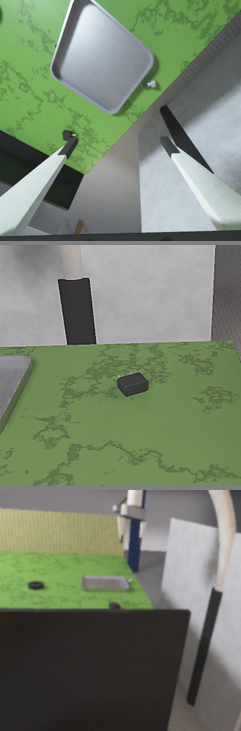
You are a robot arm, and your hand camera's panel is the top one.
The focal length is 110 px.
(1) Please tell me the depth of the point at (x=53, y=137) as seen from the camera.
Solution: The range from the camera to the point at (x=53, y=137) is 423 mm.
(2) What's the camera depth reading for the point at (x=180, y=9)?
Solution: The point at (x=180, y=9) sits 221 mm from the camera.
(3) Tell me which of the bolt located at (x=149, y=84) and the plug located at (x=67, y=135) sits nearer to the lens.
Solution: Depth-wise, of the bolt located at (x=149, y=84) and the plug located at (x=67, y=135), the nearer is the bolt.
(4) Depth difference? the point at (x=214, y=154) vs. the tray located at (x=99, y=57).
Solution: Compared with the tray located at (x=99, y=57), the point at (x=214, y=154) is farther from the lens by 152 mm.
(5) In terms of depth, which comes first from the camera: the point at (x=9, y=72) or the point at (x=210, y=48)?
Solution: In this photo, of the point at (x=9, y=72) and the point at (x=210, y=48), the one closer to the camera is the point at (x=9, y=72).
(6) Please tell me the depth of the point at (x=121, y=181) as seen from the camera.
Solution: The point at (x=121, y=181) is at a depth of 1567 mm.
